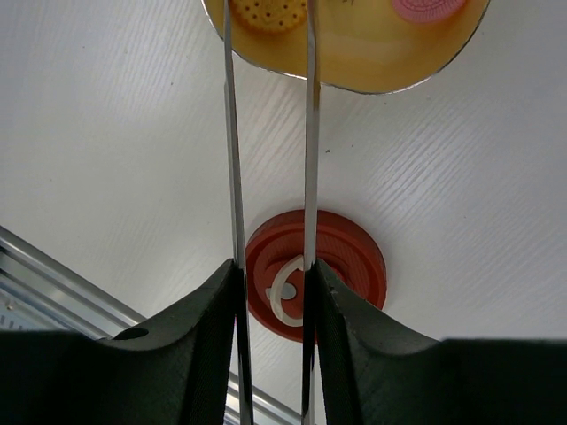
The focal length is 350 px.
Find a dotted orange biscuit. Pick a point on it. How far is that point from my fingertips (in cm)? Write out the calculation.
Where the fingertips would meet: at (274, 262), depth ≈ 14.9 cm
Dotted orange biscuit: at (268, 17), depth ≈ 18.8 cm
Ahead = object depth − fingertip depth = 18.8 − 14.9 = 3.9 cm
Right of the fingertips ≈ -0.4 cm
Down from the fingertips ≈ -12.8 cm
Distance = √(ahead² + right² + down²) = √(3.9² + (-0.4)² + (-12.8)²) = 13.4 cm
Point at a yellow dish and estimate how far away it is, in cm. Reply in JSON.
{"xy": [373, 52], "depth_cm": 19.7}
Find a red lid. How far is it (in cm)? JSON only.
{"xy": [347, 248], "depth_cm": 25.2}
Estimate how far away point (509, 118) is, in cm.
20.6
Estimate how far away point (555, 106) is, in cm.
19.9
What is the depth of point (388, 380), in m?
0.048
